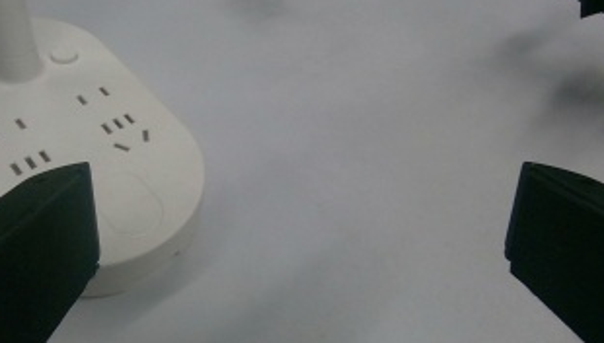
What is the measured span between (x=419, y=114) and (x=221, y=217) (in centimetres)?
17.8

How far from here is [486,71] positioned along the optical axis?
1.272 feet

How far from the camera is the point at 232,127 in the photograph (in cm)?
27.1

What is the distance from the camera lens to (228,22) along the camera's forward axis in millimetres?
336

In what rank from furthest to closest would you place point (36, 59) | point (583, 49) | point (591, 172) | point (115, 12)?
point (583, 49), point (591, 172), point (115, 12), point (36, 59)

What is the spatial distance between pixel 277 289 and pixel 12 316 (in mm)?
161

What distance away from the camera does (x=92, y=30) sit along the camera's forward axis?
0.29 m

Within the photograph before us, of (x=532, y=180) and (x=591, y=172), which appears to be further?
(x=591, y=172)

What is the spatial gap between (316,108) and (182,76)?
97 mm

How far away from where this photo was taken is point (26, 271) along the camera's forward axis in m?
0.06

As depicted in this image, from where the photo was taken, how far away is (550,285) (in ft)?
0.28

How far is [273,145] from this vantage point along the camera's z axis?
0.27m

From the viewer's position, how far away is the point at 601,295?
0.249ft

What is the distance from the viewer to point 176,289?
0.658 ft

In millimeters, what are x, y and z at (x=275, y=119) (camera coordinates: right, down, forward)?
(-18, -35, 285)

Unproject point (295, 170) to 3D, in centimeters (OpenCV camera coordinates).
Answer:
(-0.5, -0.1, 26.3)

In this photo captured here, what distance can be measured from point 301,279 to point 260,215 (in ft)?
0.14

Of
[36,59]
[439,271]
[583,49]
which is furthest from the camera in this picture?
[583,49]

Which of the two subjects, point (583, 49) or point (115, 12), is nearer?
point (115, 12)

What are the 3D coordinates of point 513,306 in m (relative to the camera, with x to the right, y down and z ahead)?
(0.115, 0.074, 0.246)

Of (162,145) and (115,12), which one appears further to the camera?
(115,12)

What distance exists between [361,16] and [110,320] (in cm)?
32.8

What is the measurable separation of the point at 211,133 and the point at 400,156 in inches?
5.04
